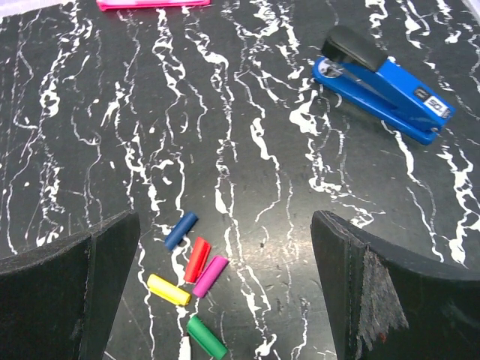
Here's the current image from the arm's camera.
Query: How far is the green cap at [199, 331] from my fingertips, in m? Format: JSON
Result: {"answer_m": 0.156}
